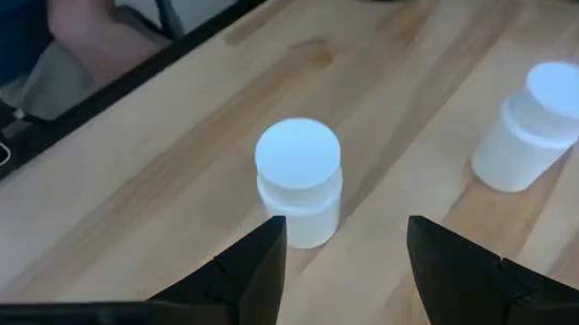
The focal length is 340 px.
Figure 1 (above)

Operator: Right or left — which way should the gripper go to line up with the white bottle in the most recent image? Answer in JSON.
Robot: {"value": "right"}
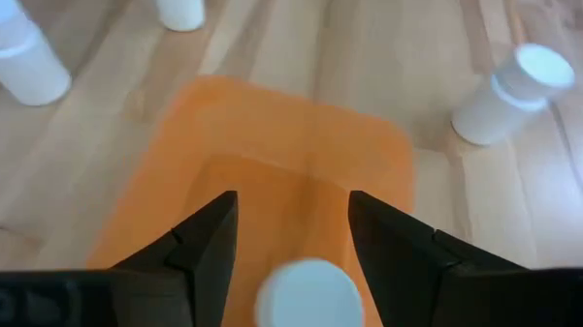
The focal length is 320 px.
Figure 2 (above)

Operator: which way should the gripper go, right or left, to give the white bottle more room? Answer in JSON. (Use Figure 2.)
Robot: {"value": "right"}
